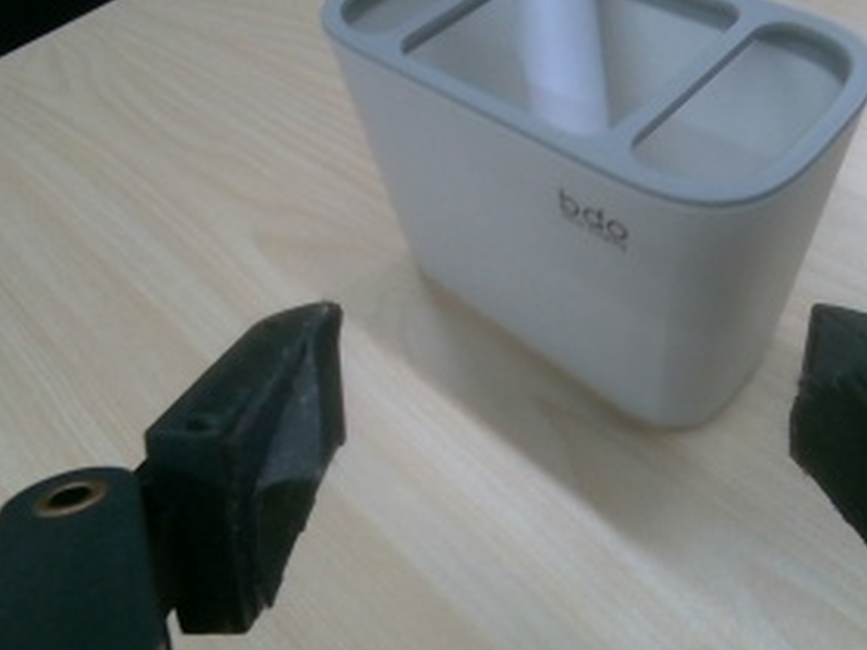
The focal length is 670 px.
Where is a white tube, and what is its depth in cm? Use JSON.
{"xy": [558, 47], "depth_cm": 20.1}
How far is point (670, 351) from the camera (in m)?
0.188
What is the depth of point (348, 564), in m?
0.216
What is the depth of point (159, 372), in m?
0.267
